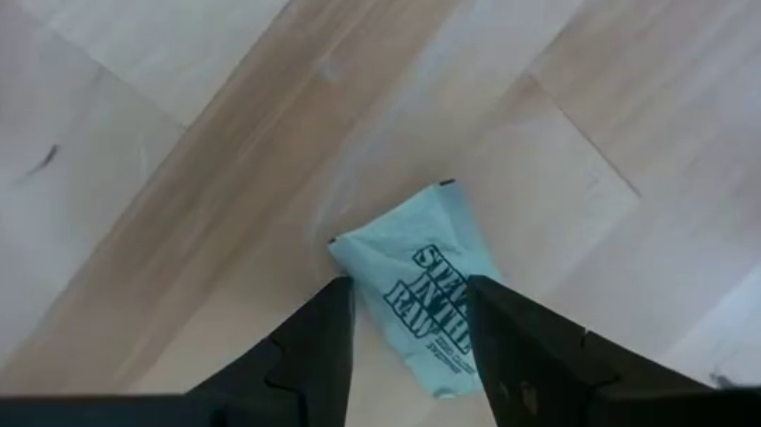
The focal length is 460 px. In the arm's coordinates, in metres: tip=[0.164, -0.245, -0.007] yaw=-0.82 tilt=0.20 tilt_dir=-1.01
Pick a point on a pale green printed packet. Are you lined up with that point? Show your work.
Pale green printed packet: pixel (424, 298)
Going straight down, the gripper lands at: (405, 290)
Error right in the picture ~ 0.004 m
Error up in the picture ~ -0.003 m
Picture right, in the arm's axes = (cos(yaw), sin(yaw)) = (cos(-0.82), sin(-0.82)) = (0.682, -0.731)
Picture up, in the arm's axes = (-sin(yaw), cos(yaw)) = (0.731, 0.682)
Move = error right * picture right + error up * picture up = 0.004 * (0.682, -0.731) + (-0.003) * (0.731, 0.682) = (0.001, -0.005) m
Target = tip + move = (0.164, -0.245) + (0.001, -0.005) = (0.165, -0.250) m
Distance to move = sqrt(0.001**2 + (-0.005)**2) = 0.005 m
Lined up (within 0.02 m)? 0.005 < 0.02, so yes
